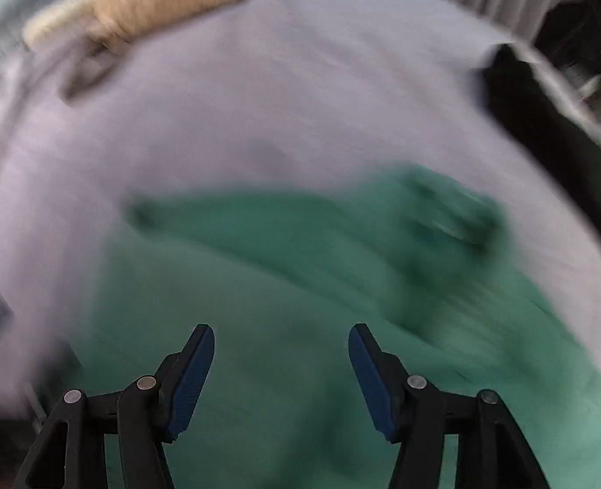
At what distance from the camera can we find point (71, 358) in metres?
0.122

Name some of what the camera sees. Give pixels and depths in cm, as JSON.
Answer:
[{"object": "shirt", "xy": [287, 295], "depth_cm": 14.5}]

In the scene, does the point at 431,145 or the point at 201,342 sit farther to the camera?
the point at 431,145

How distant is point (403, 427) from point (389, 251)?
0.370 feet

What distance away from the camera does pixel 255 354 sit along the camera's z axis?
134 millimetres

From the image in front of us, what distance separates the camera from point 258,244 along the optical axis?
155 millimetres

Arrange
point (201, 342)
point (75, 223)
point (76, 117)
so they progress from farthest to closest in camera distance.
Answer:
point (76, 117) → point (75, 223) → point (201, 342)

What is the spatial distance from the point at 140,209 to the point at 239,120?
109 mm

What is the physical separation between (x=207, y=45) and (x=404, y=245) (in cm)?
33.9

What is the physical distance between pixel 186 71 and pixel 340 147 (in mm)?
208

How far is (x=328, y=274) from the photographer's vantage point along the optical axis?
0.502 feet

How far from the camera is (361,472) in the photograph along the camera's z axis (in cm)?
11.1

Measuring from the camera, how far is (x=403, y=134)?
20.8 centimetres

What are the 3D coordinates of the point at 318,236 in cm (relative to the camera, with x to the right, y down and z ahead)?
(1.1, -0.5, 16.0)

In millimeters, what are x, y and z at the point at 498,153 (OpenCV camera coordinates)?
(198, -92, 202)

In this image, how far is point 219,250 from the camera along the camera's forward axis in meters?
0.154

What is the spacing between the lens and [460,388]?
0.423 ft
